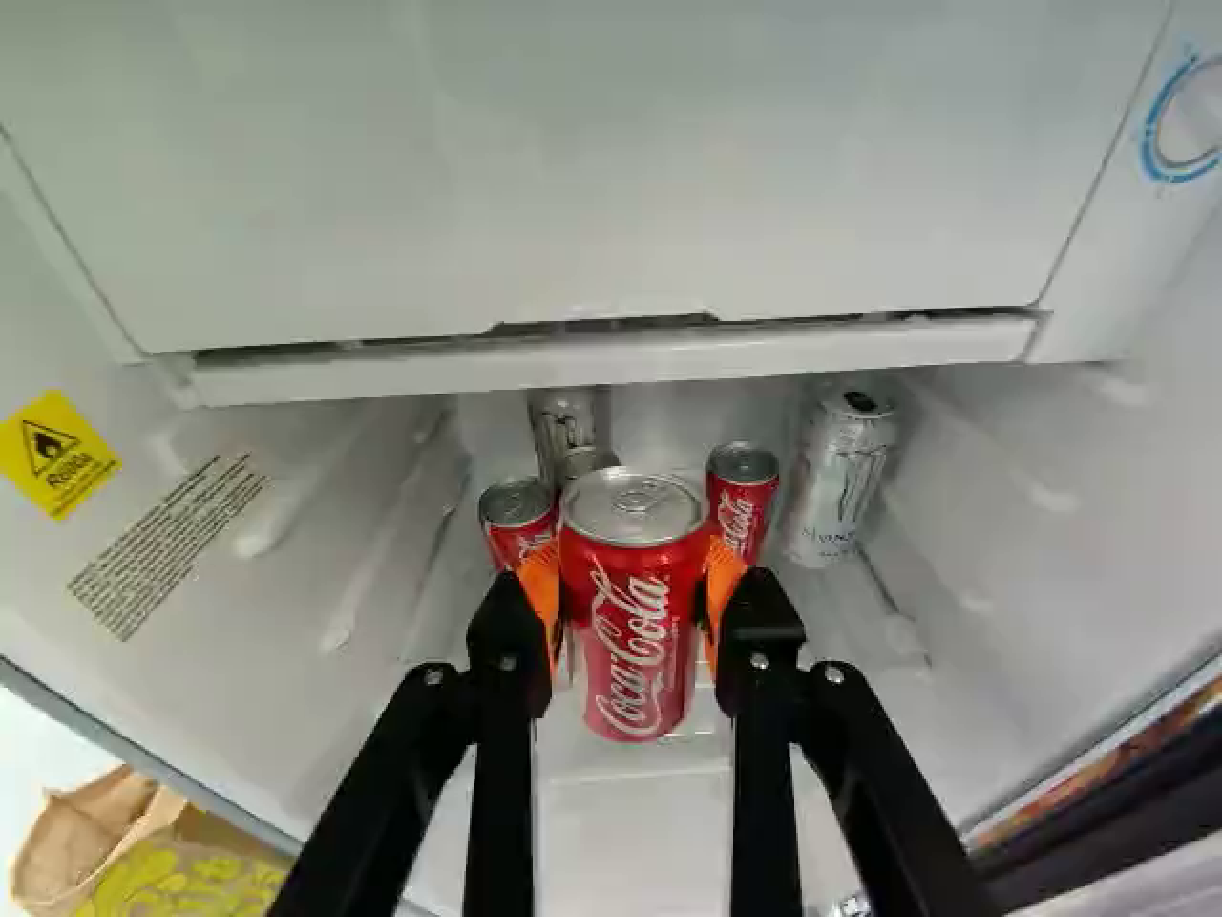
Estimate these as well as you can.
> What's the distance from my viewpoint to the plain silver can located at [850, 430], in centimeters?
31.5 centimeters.
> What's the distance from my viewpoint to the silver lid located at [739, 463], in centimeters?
38.6 centimeters.
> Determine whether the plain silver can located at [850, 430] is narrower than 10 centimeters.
Yes.
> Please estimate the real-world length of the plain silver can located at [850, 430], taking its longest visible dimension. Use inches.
6.2 inches.
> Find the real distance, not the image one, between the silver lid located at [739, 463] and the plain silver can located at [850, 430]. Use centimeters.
9.5 centimeters.
